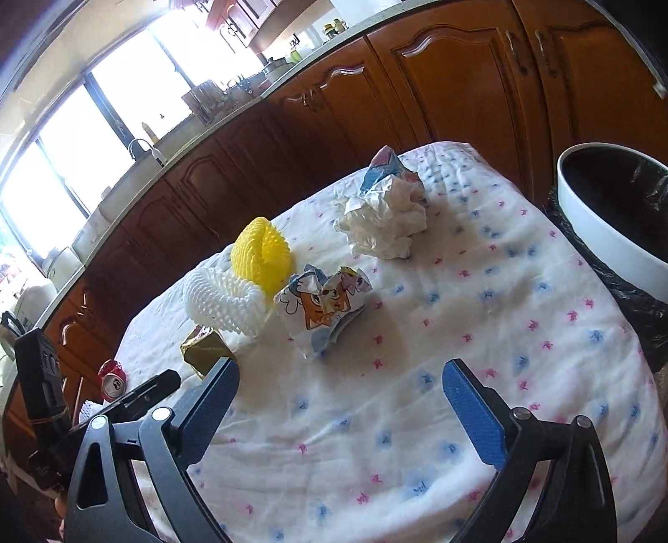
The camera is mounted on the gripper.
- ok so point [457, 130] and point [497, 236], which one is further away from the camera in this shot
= point [457, 130]
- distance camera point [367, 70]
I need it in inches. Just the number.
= 23.9
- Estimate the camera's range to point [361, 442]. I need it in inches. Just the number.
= 5.3
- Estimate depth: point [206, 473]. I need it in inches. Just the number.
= 6.3
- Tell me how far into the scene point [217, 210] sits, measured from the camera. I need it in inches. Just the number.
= 51.7
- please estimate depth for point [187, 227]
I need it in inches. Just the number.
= 49.6
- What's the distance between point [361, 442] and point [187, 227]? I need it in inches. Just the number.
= 58.7
